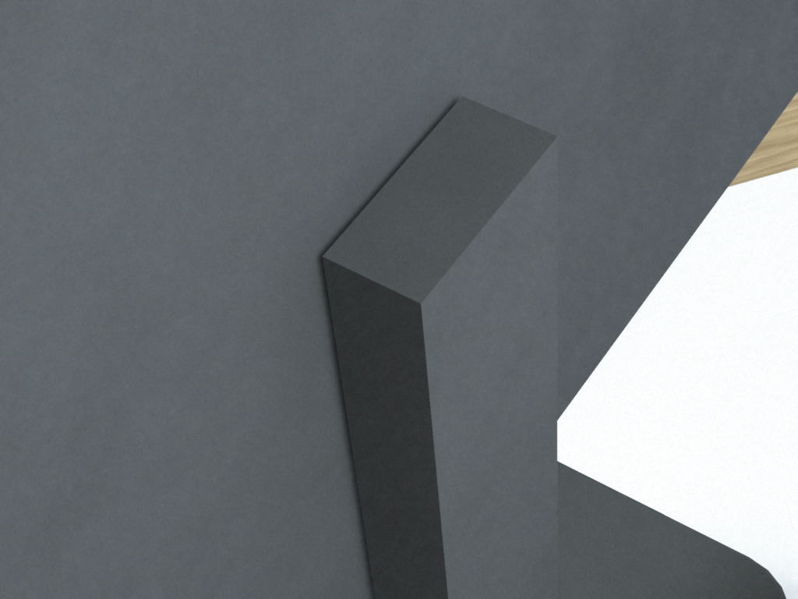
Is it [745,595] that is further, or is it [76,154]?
[745,595]

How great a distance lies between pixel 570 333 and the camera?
55.7cm

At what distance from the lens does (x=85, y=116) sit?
0.984 feet

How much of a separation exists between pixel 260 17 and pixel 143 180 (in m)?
0.04

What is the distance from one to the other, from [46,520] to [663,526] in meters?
0.35

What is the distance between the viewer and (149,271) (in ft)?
1.10

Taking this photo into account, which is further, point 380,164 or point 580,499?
point 580,499

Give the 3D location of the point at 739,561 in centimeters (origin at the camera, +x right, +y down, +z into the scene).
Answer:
(11.9, 9.1, 64.5)

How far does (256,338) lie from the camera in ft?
1.26

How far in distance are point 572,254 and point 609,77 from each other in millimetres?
58

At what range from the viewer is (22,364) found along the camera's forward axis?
0.31 metres

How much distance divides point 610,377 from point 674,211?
128 mm

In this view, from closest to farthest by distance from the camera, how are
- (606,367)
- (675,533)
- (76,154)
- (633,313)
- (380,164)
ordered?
(76,154) → (380,164) → (633,313) → (675,533) → (606,367)

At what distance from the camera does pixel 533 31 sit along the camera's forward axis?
1.445 feet

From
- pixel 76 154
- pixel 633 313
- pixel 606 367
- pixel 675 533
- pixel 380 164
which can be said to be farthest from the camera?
pixel 606 367

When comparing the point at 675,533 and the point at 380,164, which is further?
the point at 675,533

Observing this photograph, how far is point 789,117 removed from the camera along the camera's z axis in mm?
1759

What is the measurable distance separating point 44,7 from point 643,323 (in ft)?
1.56

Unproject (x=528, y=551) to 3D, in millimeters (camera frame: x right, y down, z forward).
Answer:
(36, 71, 519)

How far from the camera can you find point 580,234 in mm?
529

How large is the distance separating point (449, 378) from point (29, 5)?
6.42 inches

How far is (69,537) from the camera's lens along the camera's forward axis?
0.35 meters

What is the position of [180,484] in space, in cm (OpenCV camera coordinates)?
(-4.5, 3.8, 38.1)
